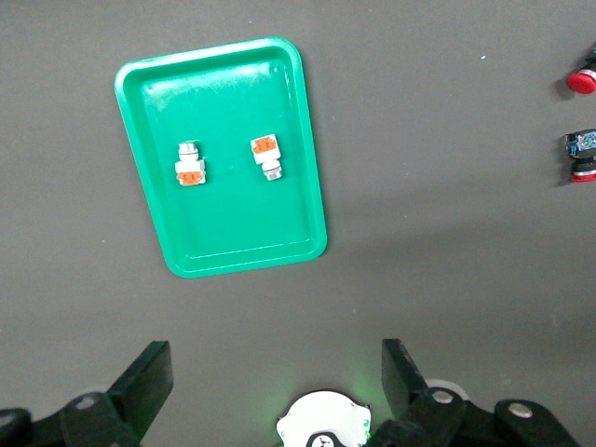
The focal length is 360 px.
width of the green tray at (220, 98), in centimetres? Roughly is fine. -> 26 centimetres wide.
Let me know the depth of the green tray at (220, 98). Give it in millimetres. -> That's 531 millimetres.
